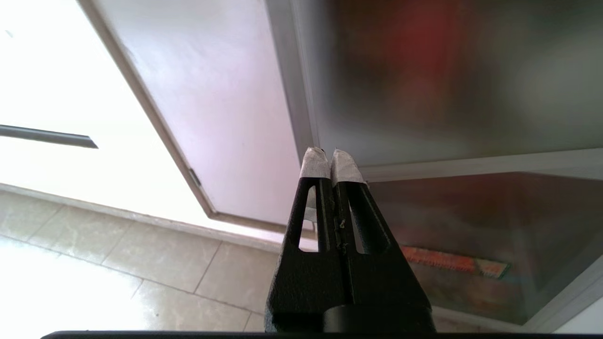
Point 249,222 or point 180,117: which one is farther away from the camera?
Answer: point 249,222
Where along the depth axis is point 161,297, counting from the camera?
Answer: about 144 centimetres
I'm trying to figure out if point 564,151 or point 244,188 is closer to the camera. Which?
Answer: point 564,151
